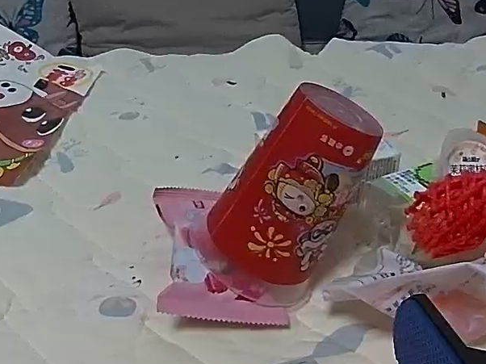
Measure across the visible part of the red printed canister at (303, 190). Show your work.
Real size ≈ 6.3 cm
Endpoints: (249, 155), (342, 215)
Apparent size = √((342 − 249)² + (215 − 155)²) = 111 px
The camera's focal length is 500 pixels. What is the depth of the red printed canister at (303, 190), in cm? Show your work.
Distance = focal length × real size ÷ apparent size = 500 × 6.3 ÷ 111 = 28.4 cm
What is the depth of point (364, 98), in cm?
55.2
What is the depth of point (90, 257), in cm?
35.8
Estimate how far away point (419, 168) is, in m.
0.348
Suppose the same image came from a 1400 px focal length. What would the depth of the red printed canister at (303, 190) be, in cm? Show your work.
Distance = focal length × real size ÷ apparent size = 1400 × 6.3 ÷ 111 = 79.5 cm
